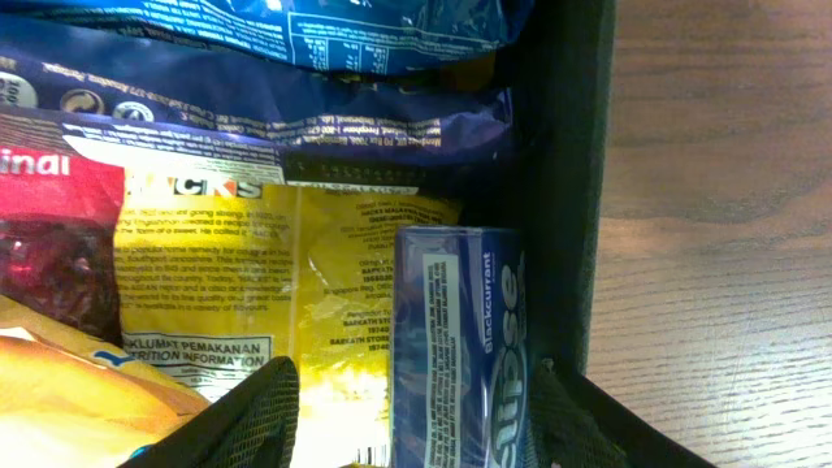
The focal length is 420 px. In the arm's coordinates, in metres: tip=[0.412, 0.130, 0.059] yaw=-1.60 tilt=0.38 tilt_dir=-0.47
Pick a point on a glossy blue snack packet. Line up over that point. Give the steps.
Glossy blue snack packet: pixel (460, 365)
Where the gripper would land: (411, 386)
Offset right in the image ≈ 0.009 m
Offset up in the image ≈ 0.008 m
Image right, in the arm's axes = (cos(yaw), sin(yaw)) = (cos(-1.60), sin(-1.60)) = (-0.029, -1.000)
Image up, in the arm's axes = (-sin(yaw), cos(yaw)) = (1.000, -0.029)
Move = offset right × image right + offset up × image up = 0.009 × (-0.029, -1.000) + 0.008 × (1.000, -0.029) = (0.008, -0.009) m
Target = tip + move = (0.412, 0.130) + (0.008, -0.009) = (0.420, 0.121) m
Length of the move = √(0.008² + (-0.009)²) = 0.012 m
Already lined up (within 0.02 m)? 0.012 < 0.02, so yes
